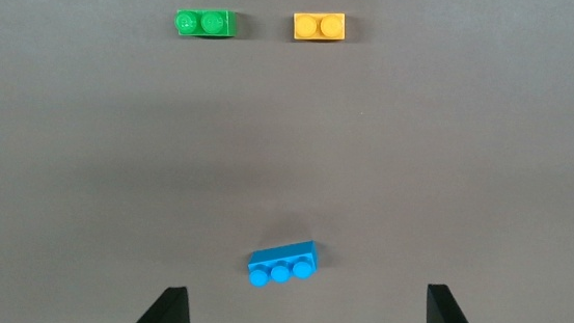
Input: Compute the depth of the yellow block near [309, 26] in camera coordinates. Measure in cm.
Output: 48.9
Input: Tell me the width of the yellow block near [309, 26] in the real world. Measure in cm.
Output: 3.2
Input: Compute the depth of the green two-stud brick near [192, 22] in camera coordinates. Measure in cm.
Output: 47.7
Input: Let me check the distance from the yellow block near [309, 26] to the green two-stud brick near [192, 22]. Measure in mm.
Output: 140
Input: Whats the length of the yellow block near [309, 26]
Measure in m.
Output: 0.060
